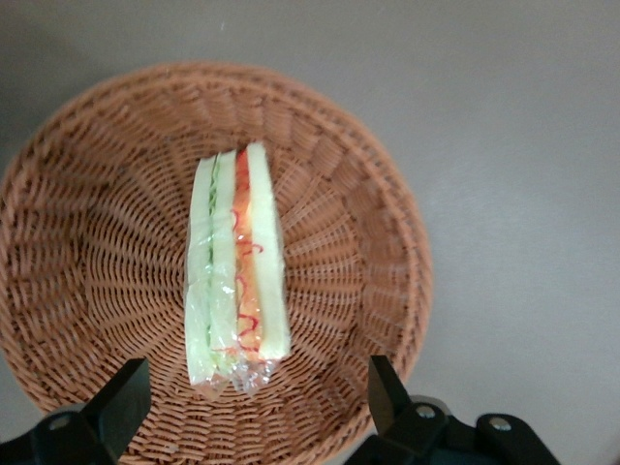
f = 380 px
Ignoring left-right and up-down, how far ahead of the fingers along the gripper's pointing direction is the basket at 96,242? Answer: Approx. 0.123 m.
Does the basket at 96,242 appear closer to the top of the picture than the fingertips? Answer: Yes.
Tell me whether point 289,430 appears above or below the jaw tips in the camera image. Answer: Point 289,430 appears below the jaw tips in the camera image.
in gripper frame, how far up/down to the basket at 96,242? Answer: You'd move 0.029 m up.
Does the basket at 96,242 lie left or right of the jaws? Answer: Hmm, left.
